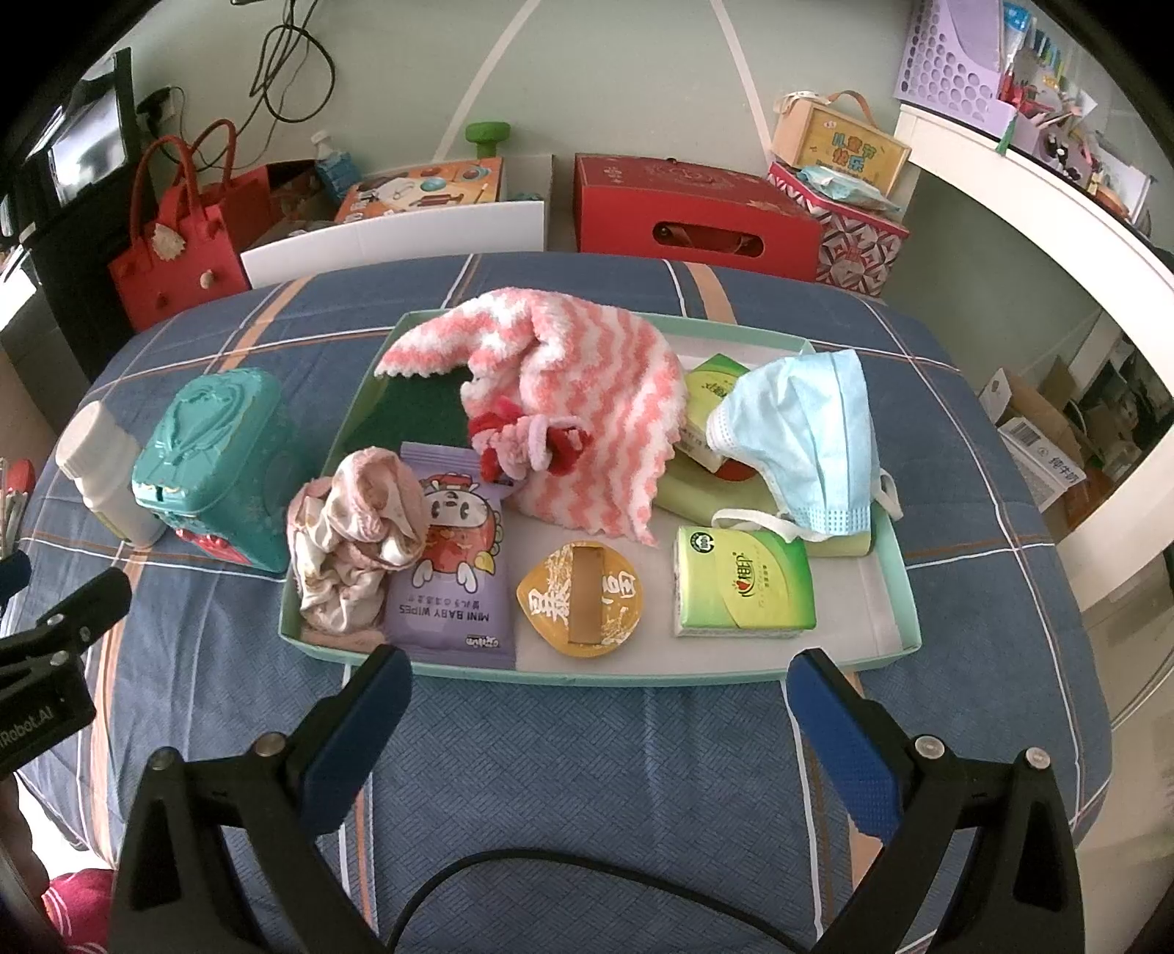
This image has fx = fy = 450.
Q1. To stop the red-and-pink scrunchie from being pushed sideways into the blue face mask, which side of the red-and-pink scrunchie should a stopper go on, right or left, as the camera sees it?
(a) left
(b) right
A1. (b) right

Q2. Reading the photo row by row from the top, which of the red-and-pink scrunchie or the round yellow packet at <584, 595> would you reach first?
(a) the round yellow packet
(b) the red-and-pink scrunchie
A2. (b) the red-and-pink scrunchie

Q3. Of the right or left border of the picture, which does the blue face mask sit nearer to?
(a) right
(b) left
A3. (a) right

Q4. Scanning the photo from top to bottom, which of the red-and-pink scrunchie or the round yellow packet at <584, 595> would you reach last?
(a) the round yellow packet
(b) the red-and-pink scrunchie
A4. (a) the round yellow packet

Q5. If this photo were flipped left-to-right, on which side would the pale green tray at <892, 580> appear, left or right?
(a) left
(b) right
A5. (a) left

